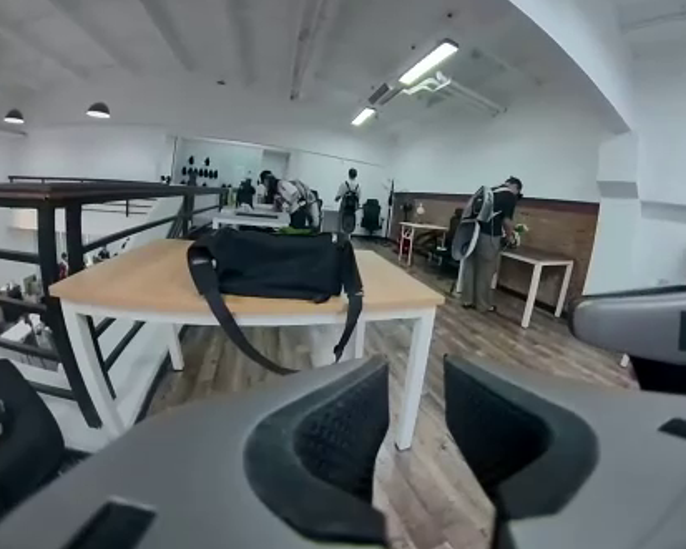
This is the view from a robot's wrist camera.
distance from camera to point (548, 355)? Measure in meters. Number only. 1.59
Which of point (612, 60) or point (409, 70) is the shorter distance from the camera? point (612, 60)
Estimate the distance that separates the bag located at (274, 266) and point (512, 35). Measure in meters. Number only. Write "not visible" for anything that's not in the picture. 3.38
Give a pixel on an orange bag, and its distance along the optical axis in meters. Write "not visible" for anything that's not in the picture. not visible
